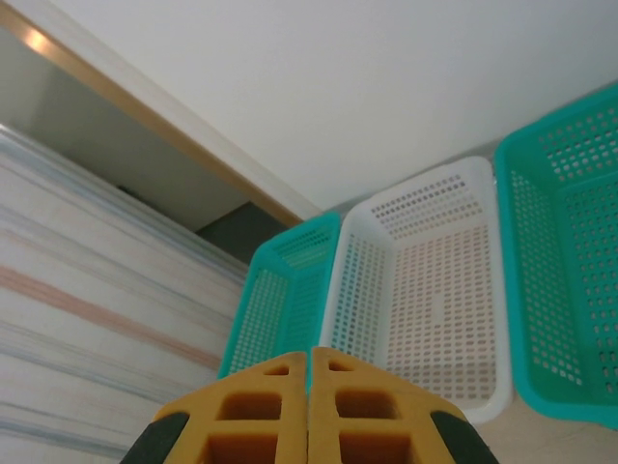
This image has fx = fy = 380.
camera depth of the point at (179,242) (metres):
0.96
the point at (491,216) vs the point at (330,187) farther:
point at (330,187)
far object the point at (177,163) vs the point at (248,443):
point at (177,163)
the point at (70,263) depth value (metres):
0.79
